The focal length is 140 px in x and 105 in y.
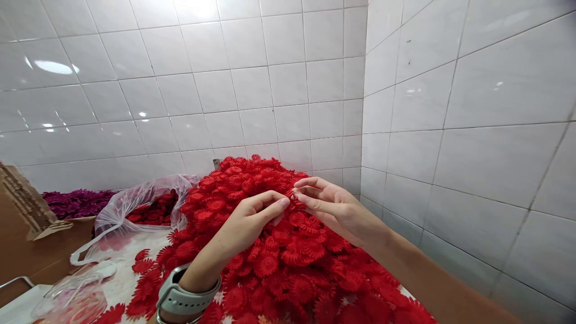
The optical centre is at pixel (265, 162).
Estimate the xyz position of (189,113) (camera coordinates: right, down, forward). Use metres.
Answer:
(-0.320, -0.276, 0.601)

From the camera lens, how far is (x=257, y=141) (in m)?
0.642

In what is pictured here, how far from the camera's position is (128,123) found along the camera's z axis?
0.612 m

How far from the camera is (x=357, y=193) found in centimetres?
76.9

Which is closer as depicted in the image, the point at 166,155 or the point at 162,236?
the point at 162,236

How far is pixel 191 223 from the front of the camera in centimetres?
38.5

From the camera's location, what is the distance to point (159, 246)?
0.412 m

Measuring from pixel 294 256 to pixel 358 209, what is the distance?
0.200m

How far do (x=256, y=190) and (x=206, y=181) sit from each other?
0.155 meters

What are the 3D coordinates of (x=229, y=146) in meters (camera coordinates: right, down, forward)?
(-0.164, -0.096, 0.652)

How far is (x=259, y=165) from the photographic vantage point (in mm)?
517

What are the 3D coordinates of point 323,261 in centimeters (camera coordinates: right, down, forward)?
(11.6, 26.4, 28.8)

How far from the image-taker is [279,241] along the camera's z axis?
0.294 meters

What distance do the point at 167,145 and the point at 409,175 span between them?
0.958 meters

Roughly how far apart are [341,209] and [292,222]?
20.1 cm

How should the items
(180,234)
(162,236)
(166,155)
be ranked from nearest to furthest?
(180,234) < (162,236) < (166,155)

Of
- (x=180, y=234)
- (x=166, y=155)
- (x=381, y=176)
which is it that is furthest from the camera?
(x=166, y=155)

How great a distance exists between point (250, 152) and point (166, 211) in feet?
1.476

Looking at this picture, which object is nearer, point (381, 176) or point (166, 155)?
point (381, 176)

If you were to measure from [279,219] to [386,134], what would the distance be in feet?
1.972

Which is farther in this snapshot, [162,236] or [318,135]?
[318,135]

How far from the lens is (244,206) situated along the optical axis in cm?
17.2

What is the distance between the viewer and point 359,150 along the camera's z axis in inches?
26.32
